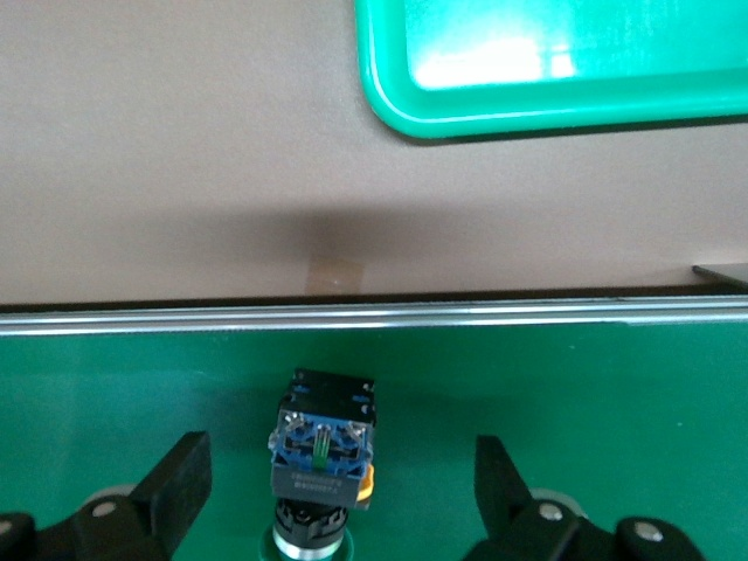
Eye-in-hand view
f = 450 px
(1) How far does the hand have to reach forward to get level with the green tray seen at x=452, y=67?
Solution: 0.066 meters
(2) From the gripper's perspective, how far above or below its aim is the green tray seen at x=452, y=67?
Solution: Up by 0.154 meters
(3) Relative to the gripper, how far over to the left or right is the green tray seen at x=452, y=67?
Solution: Right by 0.047 meters
